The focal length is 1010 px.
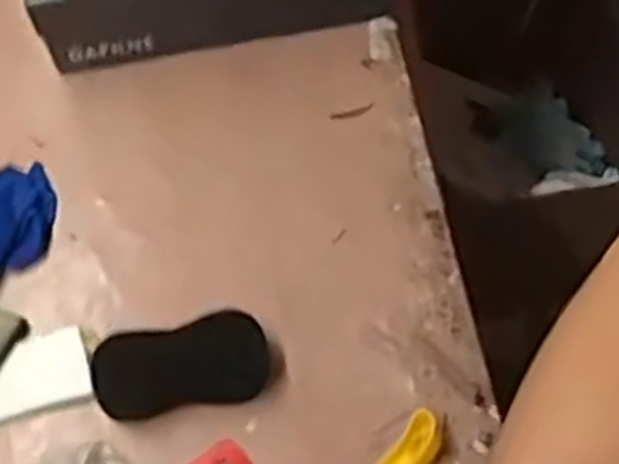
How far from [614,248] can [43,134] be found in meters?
0.56

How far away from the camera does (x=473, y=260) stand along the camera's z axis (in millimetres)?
1260

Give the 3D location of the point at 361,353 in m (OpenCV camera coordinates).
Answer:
(0.038, 0.088, 0.733)

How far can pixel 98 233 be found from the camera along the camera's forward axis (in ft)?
2.61

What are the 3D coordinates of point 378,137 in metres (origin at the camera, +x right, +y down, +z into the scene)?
(0.057, -0.078, 0.834)

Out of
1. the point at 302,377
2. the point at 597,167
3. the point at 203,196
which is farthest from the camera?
the point at 597,167

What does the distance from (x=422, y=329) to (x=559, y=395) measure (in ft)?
1.00

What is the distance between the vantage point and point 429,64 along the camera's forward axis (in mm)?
1449

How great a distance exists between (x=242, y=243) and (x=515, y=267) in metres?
0.56

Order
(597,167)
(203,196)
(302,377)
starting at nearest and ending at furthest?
(302,377)
(203,196)
(597,167)

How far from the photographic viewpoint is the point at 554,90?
1431 mm

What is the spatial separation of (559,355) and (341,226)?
0.36 m

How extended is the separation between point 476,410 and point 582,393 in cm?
28.8

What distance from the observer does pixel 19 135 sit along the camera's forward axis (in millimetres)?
860

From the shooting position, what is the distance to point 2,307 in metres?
0.78

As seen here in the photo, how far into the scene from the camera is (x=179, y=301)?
2.465 ft

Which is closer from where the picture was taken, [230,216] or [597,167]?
[230,216]

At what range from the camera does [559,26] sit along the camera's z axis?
137.2 centimetres

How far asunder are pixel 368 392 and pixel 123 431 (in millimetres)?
178

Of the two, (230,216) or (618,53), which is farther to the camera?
(618,53)

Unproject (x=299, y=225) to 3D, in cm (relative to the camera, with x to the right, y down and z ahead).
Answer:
(-0.8, -0.5, 79.4)

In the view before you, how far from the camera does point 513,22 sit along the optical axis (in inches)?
54.27
